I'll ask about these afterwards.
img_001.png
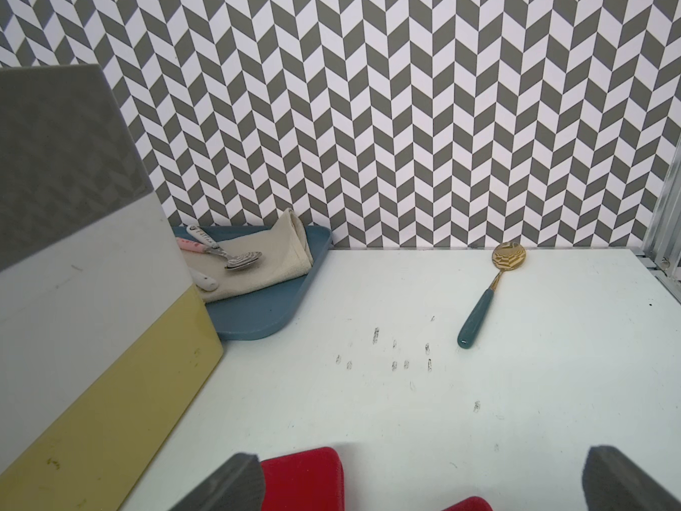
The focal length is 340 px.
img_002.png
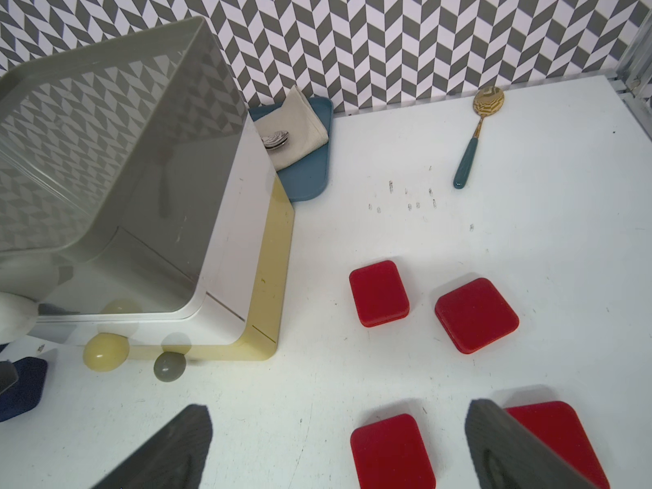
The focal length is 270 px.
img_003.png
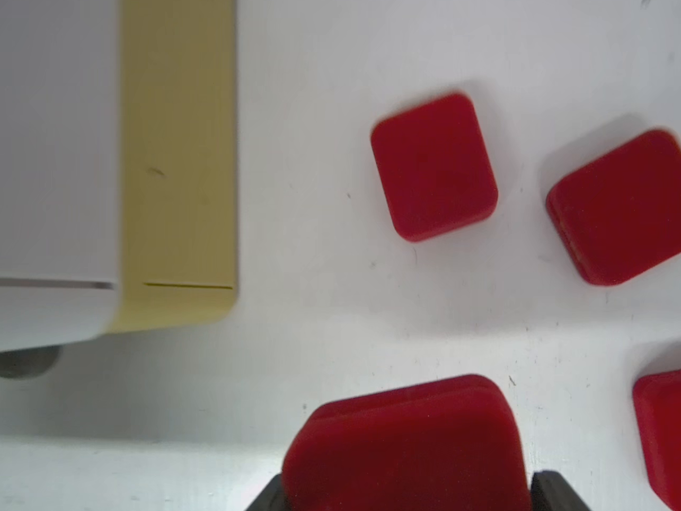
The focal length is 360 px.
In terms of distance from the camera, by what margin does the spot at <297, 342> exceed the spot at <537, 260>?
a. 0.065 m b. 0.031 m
b
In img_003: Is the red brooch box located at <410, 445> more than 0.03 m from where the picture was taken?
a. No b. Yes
b
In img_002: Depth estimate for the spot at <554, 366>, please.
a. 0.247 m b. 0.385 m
a
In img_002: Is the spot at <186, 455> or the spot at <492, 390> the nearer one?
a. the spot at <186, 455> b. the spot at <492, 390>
a
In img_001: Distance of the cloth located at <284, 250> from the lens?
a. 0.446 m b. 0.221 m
a
